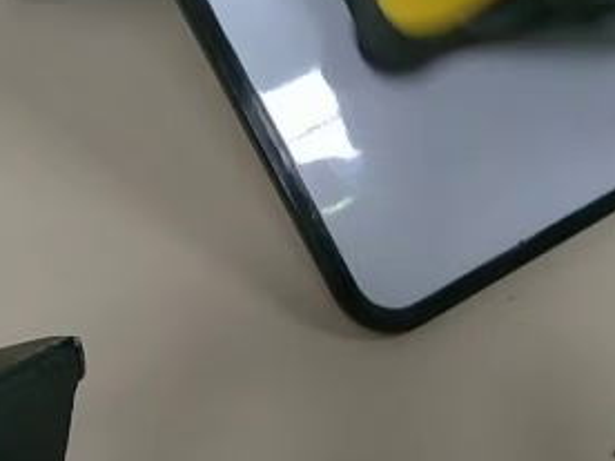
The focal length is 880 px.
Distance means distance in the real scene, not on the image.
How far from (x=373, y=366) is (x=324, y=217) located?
0.032m

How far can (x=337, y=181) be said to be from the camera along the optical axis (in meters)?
0.185

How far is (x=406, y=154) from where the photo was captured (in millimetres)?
190

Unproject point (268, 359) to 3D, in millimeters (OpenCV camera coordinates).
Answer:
(-8, 27, 179)

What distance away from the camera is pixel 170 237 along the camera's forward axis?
0.659 feet

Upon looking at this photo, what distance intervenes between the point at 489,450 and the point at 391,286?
0.041 metres

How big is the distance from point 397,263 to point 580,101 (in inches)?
2.30

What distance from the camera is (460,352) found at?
17.9cm

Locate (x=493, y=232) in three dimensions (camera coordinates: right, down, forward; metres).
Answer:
(0.040, 0.001, 0.192)

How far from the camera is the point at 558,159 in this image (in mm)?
199

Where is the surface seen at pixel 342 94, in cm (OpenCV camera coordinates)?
(0.7, -2.8, 18.8)

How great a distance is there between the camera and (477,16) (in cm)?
18.3

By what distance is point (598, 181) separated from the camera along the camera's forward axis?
201mm

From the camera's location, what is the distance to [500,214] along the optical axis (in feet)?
0.634

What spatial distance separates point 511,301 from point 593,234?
28 mm

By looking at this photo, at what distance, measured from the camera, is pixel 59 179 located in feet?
0.696

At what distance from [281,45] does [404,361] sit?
7.0 cm
